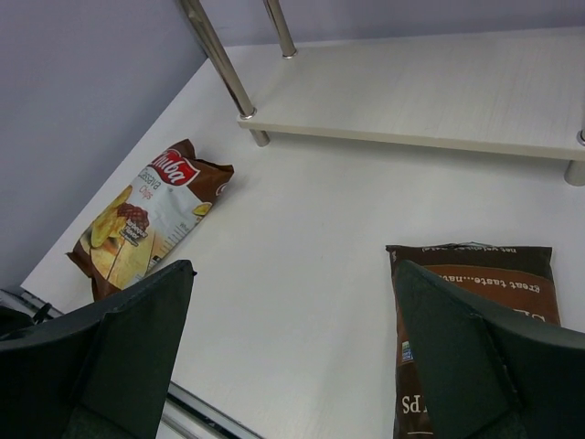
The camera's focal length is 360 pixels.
**Question:** The spot at <395, 236> is how far from the camera?
[a] 45.1 centimetres [b] 23.2 centimetres
**Answer:** a

**Question:** Work out whether the spot at <494, 80> or the spot at <472, 376> is the more distant one.
[a] the spot at <494, 80> [b] the spot at <472, 376>
**Answer:** a

**Question:** what depth is the spot at <475, 206> at
[a] 89.0 centimetres [b] 43.7 centimetres
**Answer:** b

**Question:** Measure the straight-line distance from the spot at <98, 89> to the spot at <395, 236>.
[a] 66.9 centimetres [b] 30.6 centimetres [c] 14.0 centimetres
**Answer:** a

**Question:** Based on this photo, what's the distance between the spot at <494, 80> and the spot at <369, 293>?
[a] 31.4 centimetres [b] 16.3 centimetres
**Answer:** a

**Question:** is the spot at <98, 89> behind the spot at <186, 32> depth-wise
[a] Yes [b] No
**Answer:** b

**Question:** Estimate depth: the spot at <369, 293>.
[a] 42.0 centimetres [b] 82.5 centimetres
**Answer:** a

